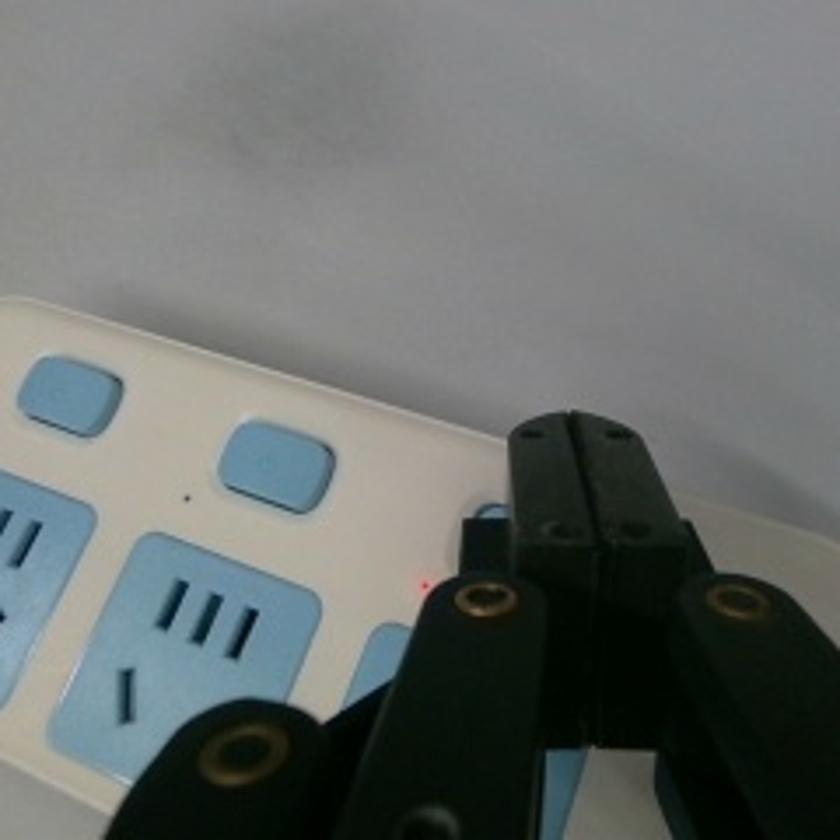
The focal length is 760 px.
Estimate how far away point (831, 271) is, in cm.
14.5
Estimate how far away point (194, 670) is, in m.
0.112
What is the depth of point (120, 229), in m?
0.180
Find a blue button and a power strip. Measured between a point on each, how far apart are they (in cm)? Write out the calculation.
Blue button: at (71, 393), depth ≈ 13.1 cm
Power strip: at (141, 537), depth ≈ 12.0 cm
Offset in the image plane ≈ 2.9 cm
Depth offset = 13.1 - 12.0 = 1.1 cm
Distance = sqrt(offset in the image plane^2 + depth offset^2) = sqrt(2.9^2 + 1.1^2) = 3.1 cm
